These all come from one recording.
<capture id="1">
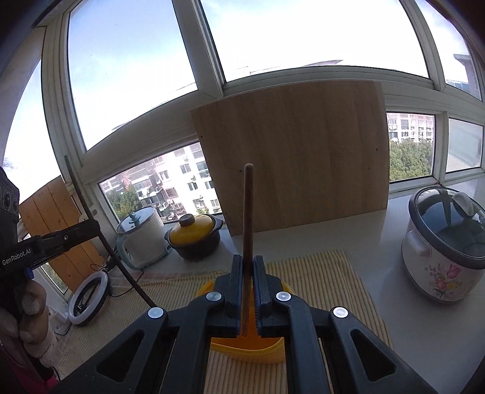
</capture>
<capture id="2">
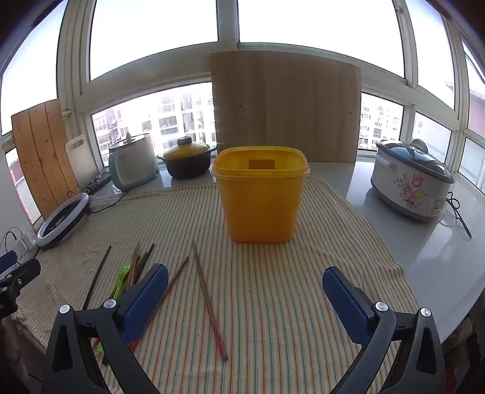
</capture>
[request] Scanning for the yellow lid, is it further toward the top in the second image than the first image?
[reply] yes
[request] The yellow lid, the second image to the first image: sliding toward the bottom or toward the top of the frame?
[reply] toward the bottom
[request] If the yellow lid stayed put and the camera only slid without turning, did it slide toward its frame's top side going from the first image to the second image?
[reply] no
